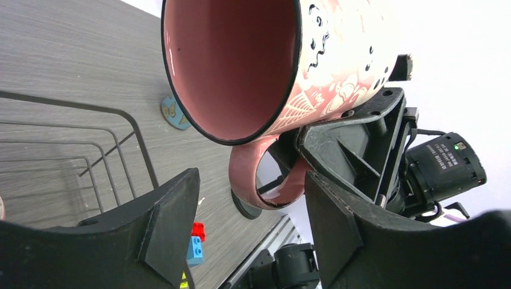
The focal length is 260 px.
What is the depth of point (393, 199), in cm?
24.6
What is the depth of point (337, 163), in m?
0.162
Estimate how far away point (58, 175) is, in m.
0.339
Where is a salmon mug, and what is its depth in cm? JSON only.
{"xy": [275, 63], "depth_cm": 15.8}
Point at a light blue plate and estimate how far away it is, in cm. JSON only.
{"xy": [171, 109], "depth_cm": 56.0}
